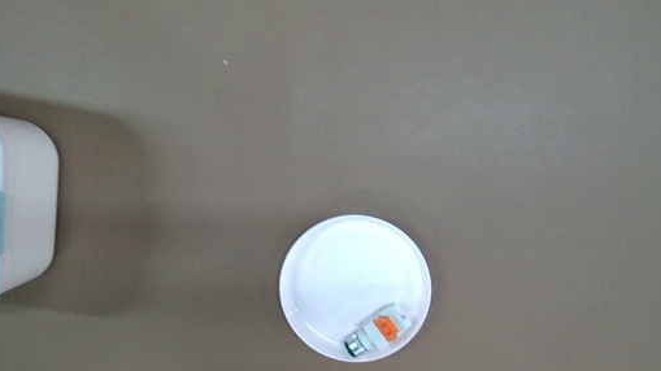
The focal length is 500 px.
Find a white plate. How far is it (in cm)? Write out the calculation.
Position in the image: (342, 270)
Endpoints: (279, 289), (431, 289)
Size in pixels = 431 - 279 = 152 px
Real size: about 18.6 cm
Distance from the camera = focal length * real size / size in pixels = 500 * 18.6 / 152 = 61.2 cm
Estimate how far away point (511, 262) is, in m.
0.620
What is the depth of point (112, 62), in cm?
59.0
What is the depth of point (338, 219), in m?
0.603
